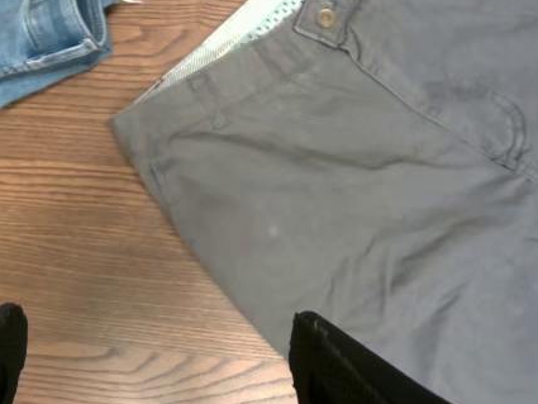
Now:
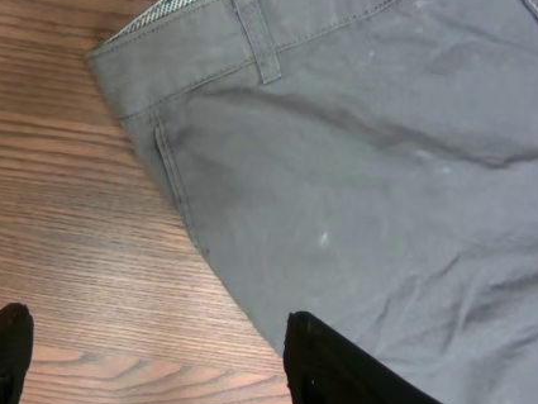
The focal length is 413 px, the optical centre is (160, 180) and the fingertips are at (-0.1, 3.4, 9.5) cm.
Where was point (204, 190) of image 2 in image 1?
[187, 202]
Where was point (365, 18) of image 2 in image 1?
[270, 86]
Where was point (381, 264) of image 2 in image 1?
[319, 249]
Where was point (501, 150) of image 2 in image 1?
[377, 158]
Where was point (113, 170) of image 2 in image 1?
[127, 196]
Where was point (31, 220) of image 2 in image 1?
[72, 237]
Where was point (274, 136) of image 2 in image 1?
[227, 160]
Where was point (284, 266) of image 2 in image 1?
[250, 257]
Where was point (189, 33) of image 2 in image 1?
[167, 103]
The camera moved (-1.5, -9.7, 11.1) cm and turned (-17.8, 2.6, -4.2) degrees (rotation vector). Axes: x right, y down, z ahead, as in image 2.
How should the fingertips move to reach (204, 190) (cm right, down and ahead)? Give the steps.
Same point in image 1: (187, 202)
Lens distortion: small
With the camera's turn undone = (187, 202) rotated by (17.8, -2.6, 4.2) degrees = (172, 73)
Parallax in y = 73 - 190 = -117 px
Pixels from centre = 73 - 180 = -107 px
Depth = (focal length * move down - pixels from centre * move ahead) / parallax = (413 * (-9.7) - (-107) * 11.1) / (-117) = (-4006.1 - (-1187.7)) / (-117) = -2818.4 / (-117) = 24.1 cm
Right of the camera = (x - centre x) * depth / focal length = (204 - 160) * 24.1 / 413 = 2.6 cm
Down from the camera = (y - centre y) * depth / focal length = (190 - 180) * 24.1 / 413 = 0.6 cm
From the fingertips = (right, down, depth) - fingertips = (2.6, 0.6, 24.1) - (-0.1, 3.4, 9.5) = (2.7, -2.8, 14.6) cm
Between the fingers? no
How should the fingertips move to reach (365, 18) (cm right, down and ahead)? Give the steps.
Same point in image 1: (270, 86)
Lens distortion: small
With the camera's turn undone = (270, 86) rotated by (17.8, -2.6, 4.2) degrees = (275, -53)
Parallax in x = 275 - 365 = -90 px
Pixels from centre = 275 - 160 = 115 px
Depth = (focal length * move right - pixels from centre * move ahead) / parallax = (413 * (-1.5) - 115 * 11.1) / (-90) = (-619.5 - 1276.5) / (-90) = -1896 / (-90) = 21.1 cm
Right of the camera ~ 10.6 cm
Down from the camera ~ -8.4 cm
From the fingertips = (right, down, depth) - fingertips = (10.6, -8.4, 21.1) - (-0.1, 3.4, 9.5) = (10.7, -11.8, 11.6) cm
Between the fingers? no
